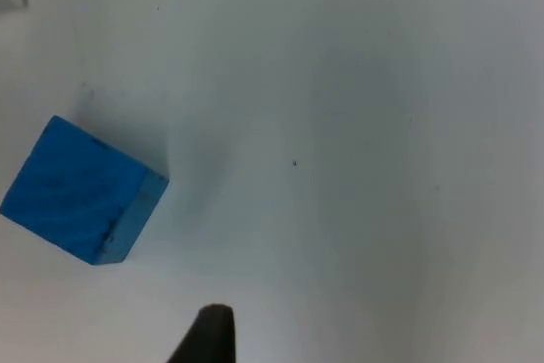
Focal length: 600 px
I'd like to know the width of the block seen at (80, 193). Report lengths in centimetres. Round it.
About 7 centimetres, judging by the image.
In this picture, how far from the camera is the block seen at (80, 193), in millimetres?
261 millimetres from the camera.
